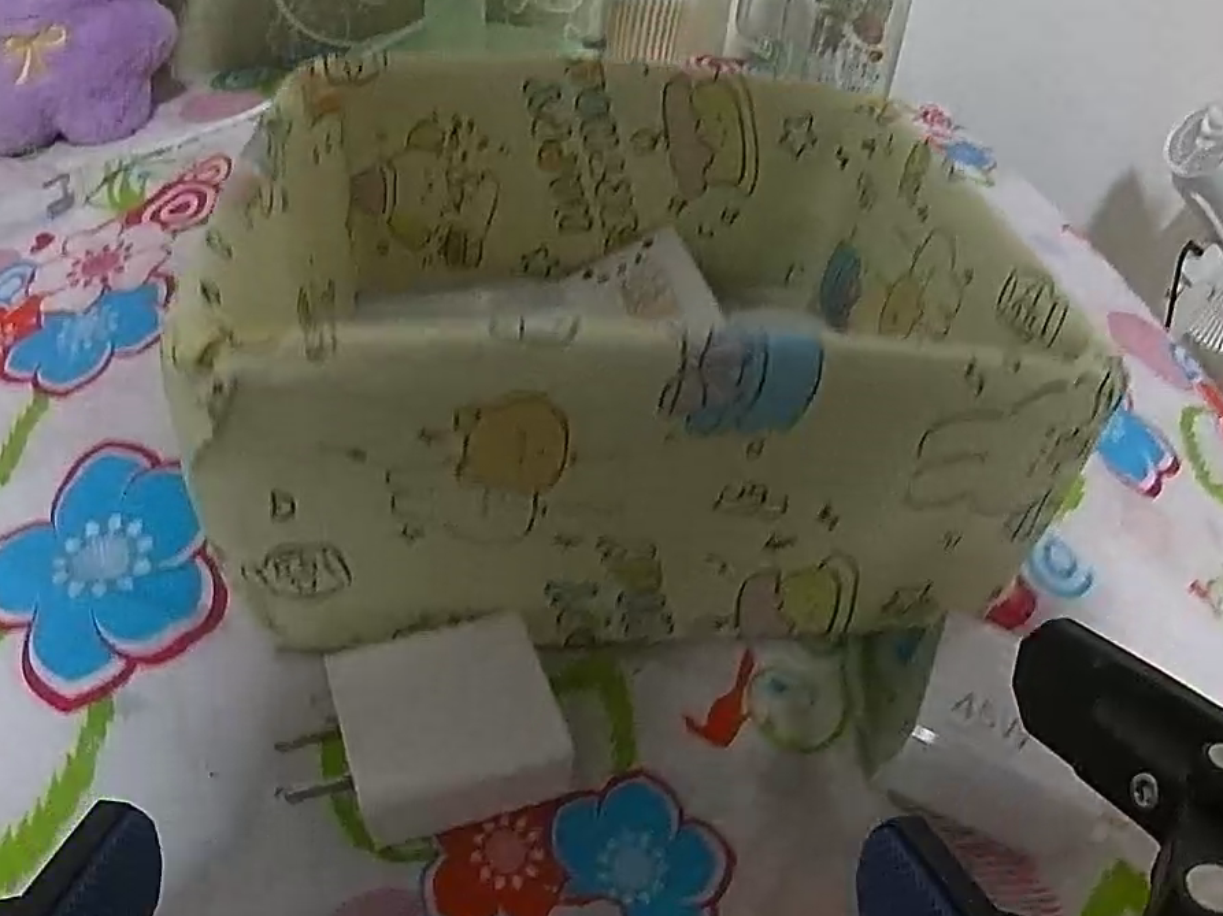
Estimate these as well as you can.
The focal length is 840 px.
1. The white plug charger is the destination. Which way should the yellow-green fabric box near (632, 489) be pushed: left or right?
Left
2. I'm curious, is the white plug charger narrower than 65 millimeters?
Yes
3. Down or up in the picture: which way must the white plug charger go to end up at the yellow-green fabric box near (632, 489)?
Up
